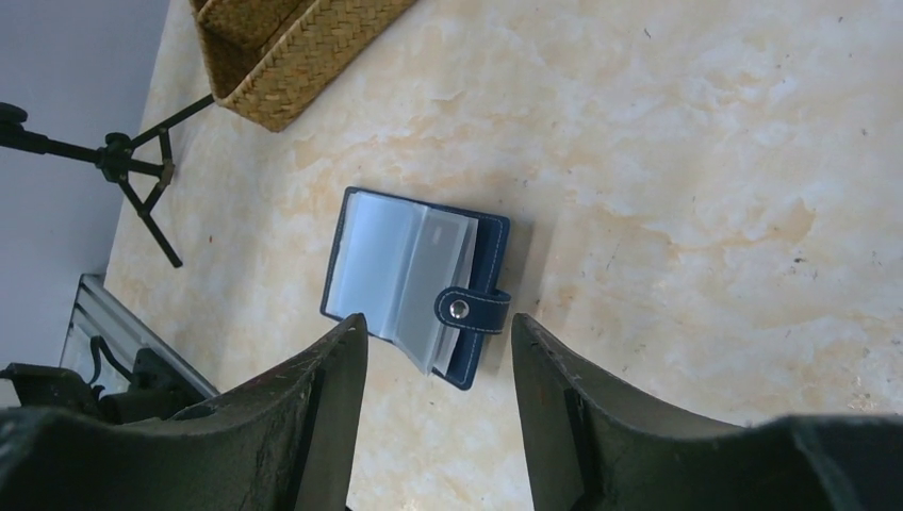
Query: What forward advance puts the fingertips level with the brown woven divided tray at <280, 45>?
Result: Approximately 25.2 cm.
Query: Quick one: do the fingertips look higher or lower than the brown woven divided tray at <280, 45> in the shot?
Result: Lower.
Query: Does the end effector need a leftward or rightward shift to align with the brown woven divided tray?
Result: Left.
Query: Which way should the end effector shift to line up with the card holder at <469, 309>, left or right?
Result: Right.
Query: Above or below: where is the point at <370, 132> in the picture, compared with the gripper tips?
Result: Above.
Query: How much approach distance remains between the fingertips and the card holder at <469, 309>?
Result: Approximately 5.8 cm.
